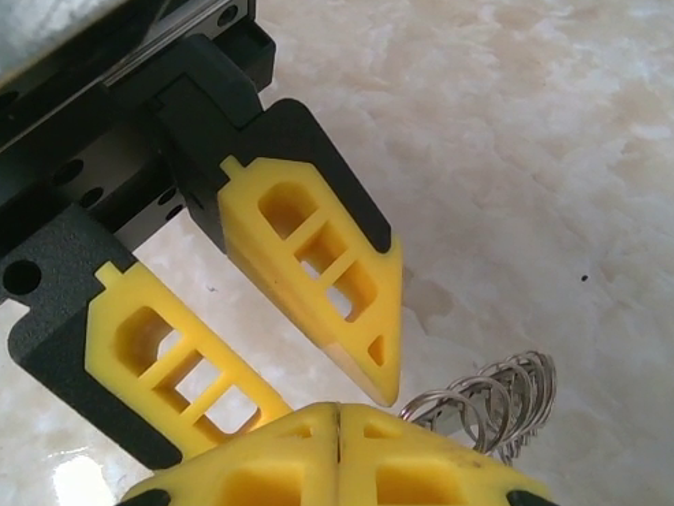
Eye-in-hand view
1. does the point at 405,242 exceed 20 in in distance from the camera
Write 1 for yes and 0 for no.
0
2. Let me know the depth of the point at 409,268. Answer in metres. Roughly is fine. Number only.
0.33
